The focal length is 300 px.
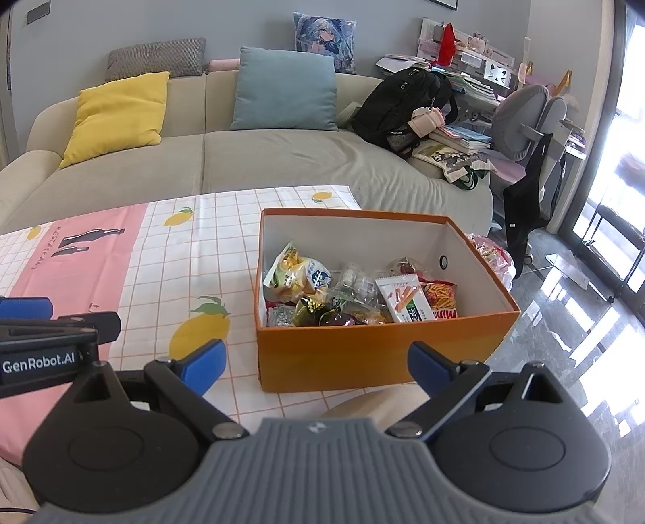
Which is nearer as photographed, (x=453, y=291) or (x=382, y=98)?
(x=453, y=291)

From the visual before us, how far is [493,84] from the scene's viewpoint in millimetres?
1347

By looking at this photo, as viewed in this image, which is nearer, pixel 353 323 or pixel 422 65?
pixel 353 323

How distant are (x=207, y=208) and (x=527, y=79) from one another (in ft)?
7.00

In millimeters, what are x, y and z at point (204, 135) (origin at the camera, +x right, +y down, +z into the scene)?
(-473, -559, 1084)

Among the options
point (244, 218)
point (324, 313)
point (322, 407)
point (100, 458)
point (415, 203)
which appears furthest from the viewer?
point (415, 203)

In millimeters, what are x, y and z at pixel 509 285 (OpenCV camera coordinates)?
(630, 44, 859)

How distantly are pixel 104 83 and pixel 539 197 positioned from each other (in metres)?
2.05

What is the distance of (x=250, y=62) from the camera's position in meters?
1.04

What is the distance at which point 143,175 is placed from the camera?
737 millimetres

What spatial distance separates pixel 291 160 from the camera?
85.9cm

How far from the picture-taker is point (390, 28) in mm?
1254

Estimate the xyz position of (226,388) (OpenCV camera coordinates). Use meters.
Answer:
(-0.107, 0.134, 0.317)

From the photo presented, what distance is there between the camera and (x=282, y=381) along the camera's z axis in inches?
11.98

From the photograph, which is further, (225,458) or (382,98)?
(382,98)

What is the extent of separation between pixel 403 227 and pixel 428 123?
0.77 meters

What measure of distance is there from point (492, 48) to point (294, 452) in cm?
221.8

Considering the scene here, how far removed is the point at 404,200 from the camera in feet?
2.94

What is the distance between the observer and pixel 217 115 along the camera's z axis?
3.796 ft

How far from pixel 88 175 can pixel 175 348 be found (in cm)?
79.6

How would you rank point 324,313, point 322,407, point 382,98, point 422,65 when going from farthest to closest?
point 422,65 > point 382,98 > point 324,313 > point 322,407

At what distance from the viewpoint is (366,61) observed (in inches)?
53.53

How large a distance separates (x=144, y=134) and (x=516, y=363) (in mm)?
1627
